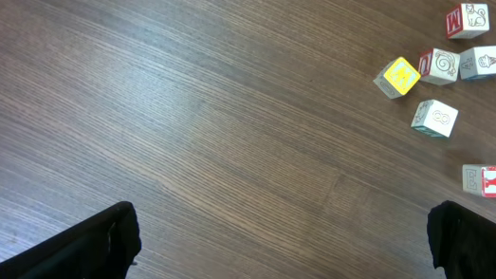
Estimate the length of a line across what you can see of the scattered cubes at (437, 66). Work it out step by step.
Actual size ≈ 3.8 cm
Edge pixels: (420, 62), (457, 71)
Size in pixels = √((457 - 420)² + (71 - 62)²) = 38 px
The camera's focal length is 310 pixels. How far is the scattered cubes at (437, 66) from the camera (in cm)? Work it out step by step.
Depth = focal length · actual size / size in pixels = 310 · 3.8 / 38 = 31.0 cm
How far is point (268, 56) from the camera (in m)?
0.336
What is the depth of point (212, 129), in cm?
32.2
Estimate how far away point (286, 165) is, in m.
0.324
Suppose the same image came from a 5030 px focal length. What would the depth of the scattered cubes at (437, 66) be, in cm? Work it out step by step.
Depth = focal length · actual size / size in pixels = 5030 · 3.8 / 38 = 503.0 cm
